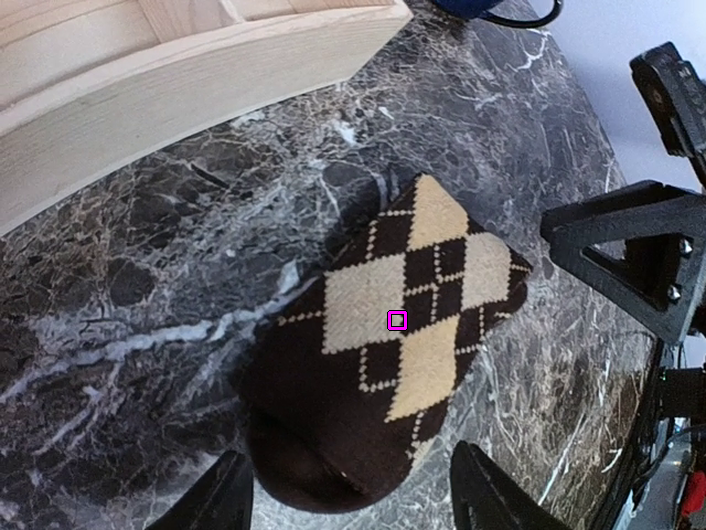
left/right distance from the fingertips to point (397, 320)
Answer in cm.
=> 1.9 centimetres to the right
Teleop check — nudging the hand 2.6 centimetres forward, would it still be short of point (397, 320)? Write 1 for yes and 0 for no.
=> 1
